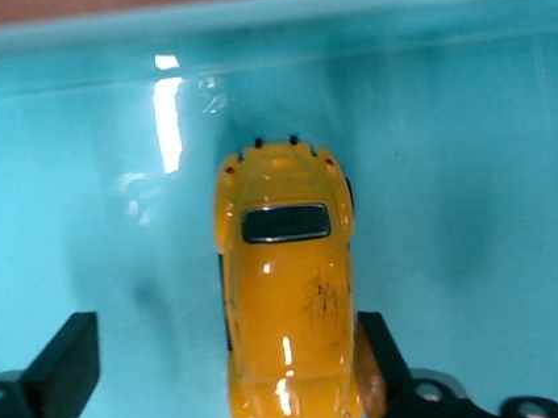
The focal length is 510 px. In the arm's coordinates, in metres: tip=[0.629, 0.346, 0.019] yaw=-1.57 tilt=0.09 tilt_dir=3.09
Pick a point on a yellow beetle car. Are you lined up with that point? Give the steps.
Yellow beetle car: at (288, 302)
Where the gripper would land: (227, 328)
Gap right in the image ≈ 0.019 m
Gap up in the image ≈ 0.021 m
Image right, in the arm's axes = (cos(yaw), sin(yaw)) = (cos(-1.57), sin(-1.57)) = (0.001, -1.000)
Image up, in the arm's axes = (-sin(yaw), cos(yaw)) = (1.000, 0.001)
Move = gap right * image right + gap up * image up = 0.019 * (0.001, -1.000) + 0.021 * (1.000, 0.001) = (0.021, -0.019) m
Target = tip + move = (0.629, 0.346) + (0.021, -0.019) = (0.650, 0.327) m
Length of the move = sqrt(0.021^2 + (-0.019)^2) = 0.028 m
Lined up (within 0.02 m)? 0.028 >= 0.02, so no
